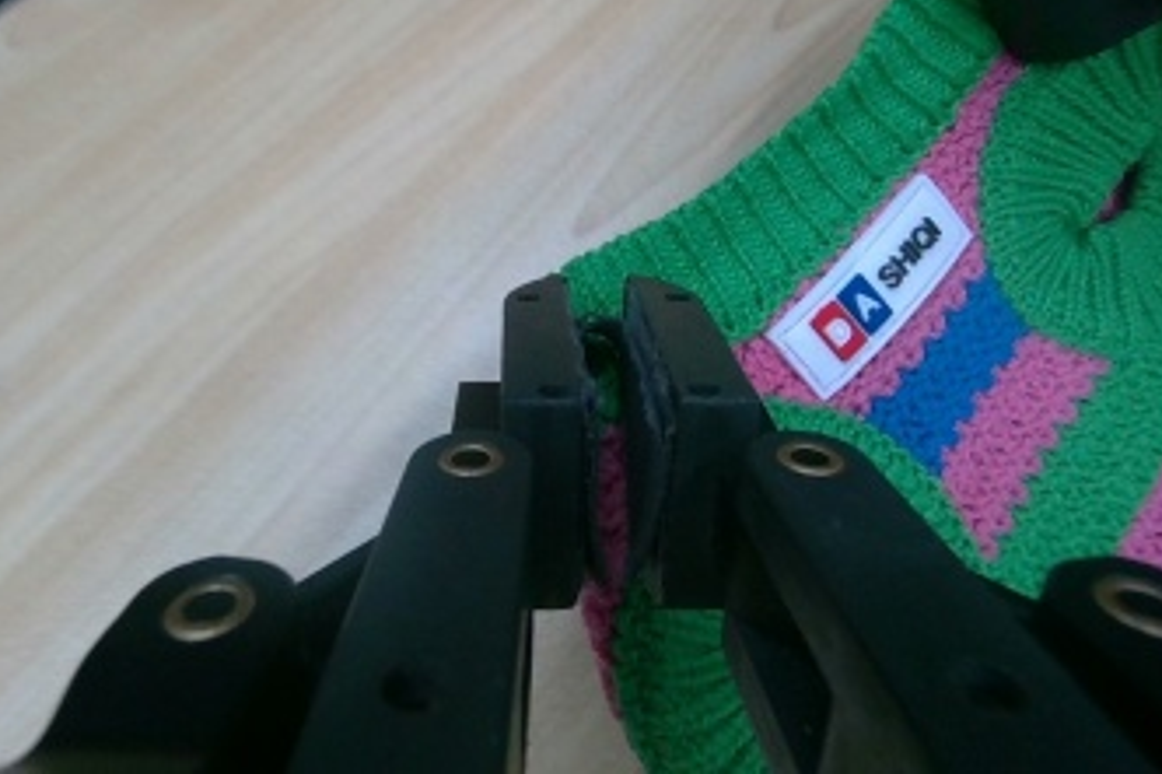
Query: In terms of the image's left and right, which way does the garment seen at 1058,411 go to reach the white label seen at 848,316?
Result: Left
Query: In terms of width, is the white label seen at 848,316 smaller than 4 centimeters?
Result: Yes
